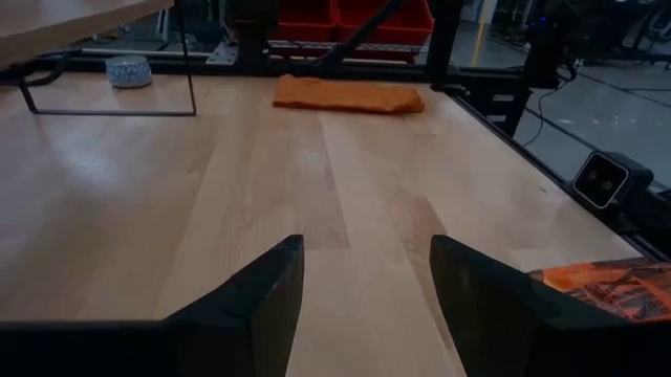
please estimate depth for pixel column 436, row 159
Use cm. approximately 40.1 cm
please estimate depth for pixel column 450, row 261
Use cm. approximately 9.0 cm
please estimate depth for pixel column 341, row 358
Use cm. approximately 18.7 cm
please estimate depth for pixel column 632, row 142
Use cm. approximately 245.1 cm
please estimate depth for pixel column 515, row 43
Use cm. approximately 412.4 cm
